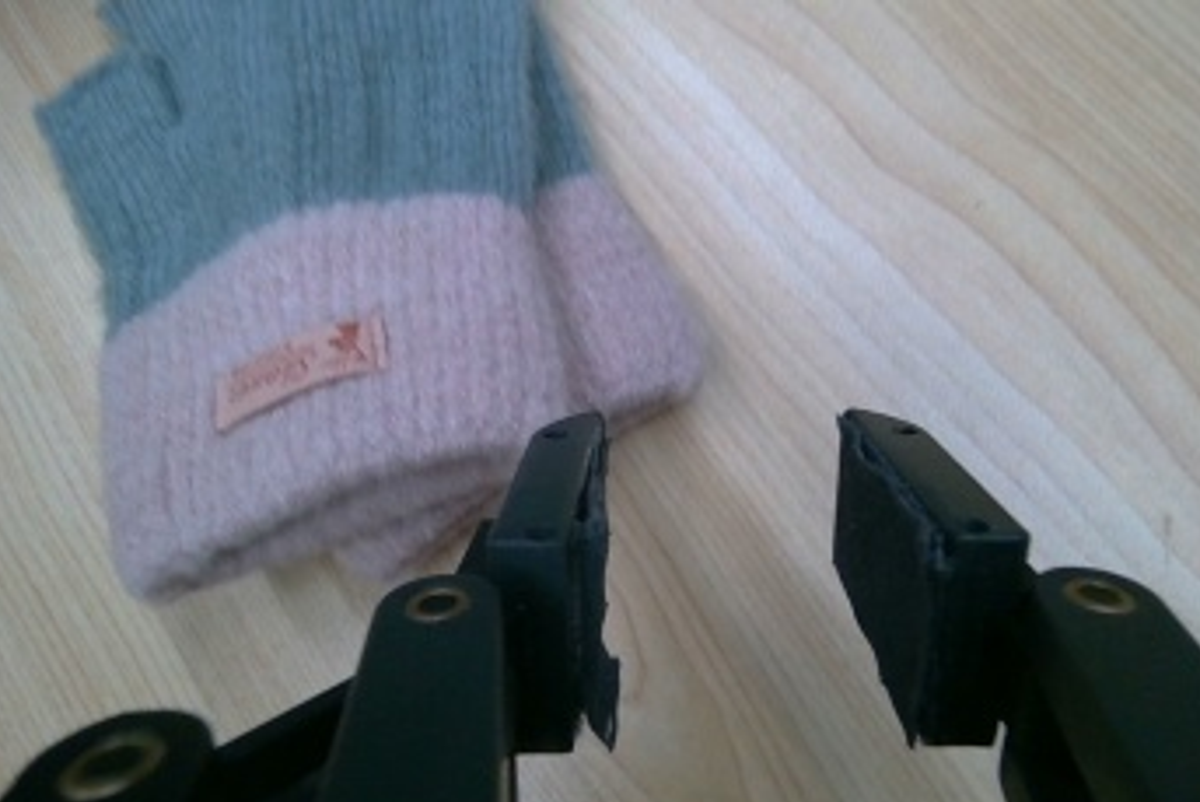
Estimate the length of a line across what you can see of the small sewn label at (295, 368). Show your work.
Actual size ≈ 2.9 cm
Opposite edges: (219, 399), (382, 335)
Apparent size = sqrt((382 - 219)^2 + (399 - 335)^2) = 175 px
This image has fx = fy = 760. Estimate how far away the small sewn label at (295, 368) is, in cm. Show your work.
Distance = focal length * actual size / apparent size = 760 * 2.9 / 175 = 12.6 cm
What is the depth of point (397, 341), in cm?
12.3
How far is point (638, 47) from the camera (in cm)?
17.7
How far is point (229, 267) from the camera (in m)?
0.132
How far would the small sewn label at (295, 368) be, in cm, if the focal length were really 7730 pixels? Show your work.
Distance = focal length * actual size / apparent size = 7730 * 2.9 / 175 = 128.1 cm
